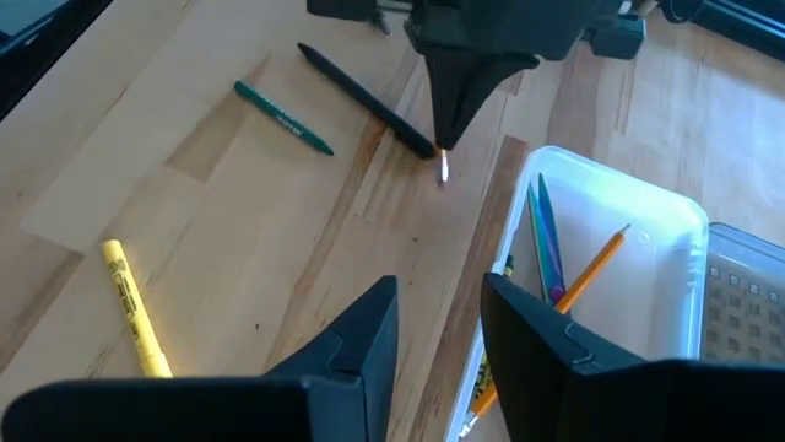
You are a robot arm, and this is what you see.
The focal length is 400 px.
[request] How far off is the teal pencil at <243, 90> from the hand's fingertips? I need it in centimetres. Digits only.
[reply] 24.5
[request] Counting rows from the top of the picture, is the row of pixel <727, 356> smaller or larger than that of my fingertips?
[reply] larger
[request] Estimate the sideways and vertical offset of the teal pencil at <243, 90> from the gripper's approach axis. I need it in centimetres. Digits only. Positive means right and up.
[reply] [-12.2, 4.5]
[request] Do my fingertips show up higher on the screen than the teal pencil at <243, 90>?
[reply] no
